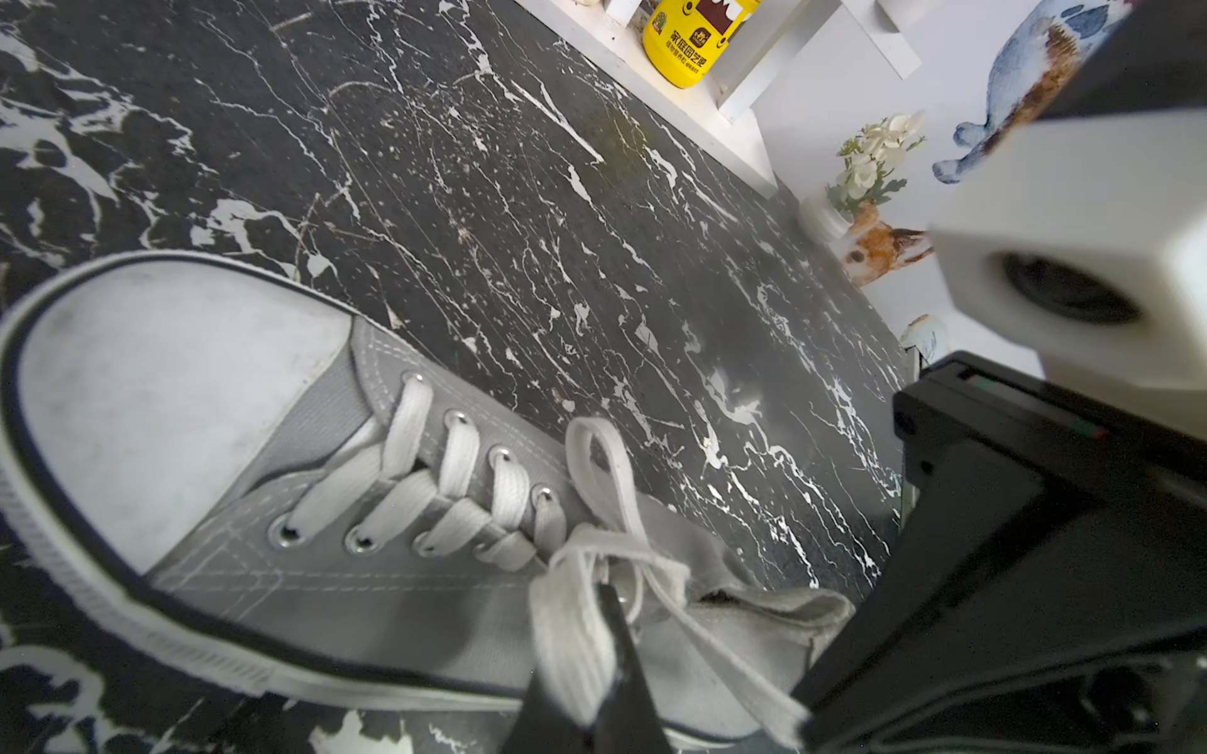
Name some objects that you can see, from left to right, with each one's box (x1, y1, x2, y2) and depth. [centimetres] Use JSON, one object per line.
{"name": "gray canvas sneaker", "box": [0, 252, 852, 746], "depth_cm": 9.3}
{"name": "white shelf", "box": [516, 0, 778, 197], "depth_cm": 37.4}
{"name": "white flower pot", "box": [798, 189, 852, 244], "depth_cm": 48.8}

